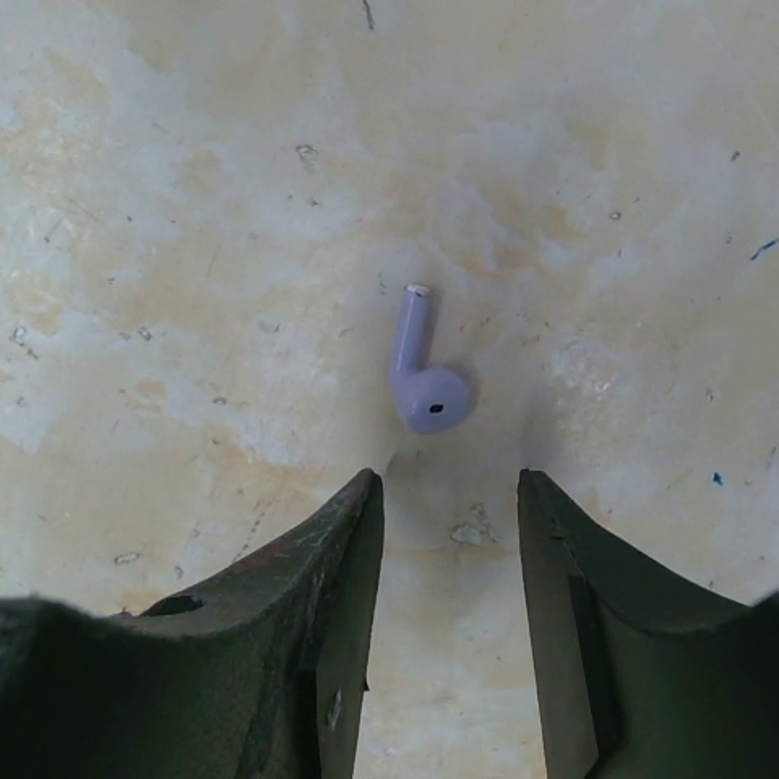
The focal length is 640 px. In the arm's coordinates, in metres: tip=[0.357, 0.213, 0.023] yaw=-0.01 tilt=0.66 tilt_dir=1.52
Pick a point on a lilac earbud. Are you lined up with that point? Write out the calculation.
Lilac earbud: at (432, 396)
Where the gripper would land, going straight down: (454, 472)
Error right in the image ≈ -0.005 m
Error up in the image ≈ 0.019 m
Image right, in the arm's axes = (cos(yaw), sin(yaw)) = (cos(-0.01), sin(-0.01)) = (1.000, -0.010)
Image up, in the arm's axes = (-sin(yaw), cos(yaw)) = (0.010, 1.000)
Move = error right * image right + error up * image up = -0.005 * (1.000, -0.010) + 0.019 * (0.010, 1.000) = (-0.005, 0.019) m
Target = tip + move = (0.357, 0.213) + (-0.005, 0.019) = (0.352, 0.232) m
Length of the move = sqrt((-0.005)^2 + 0.019^2) = 0.01965 m
Lined up (within 0.02 m)? 0.01965 < 0.02, so yes
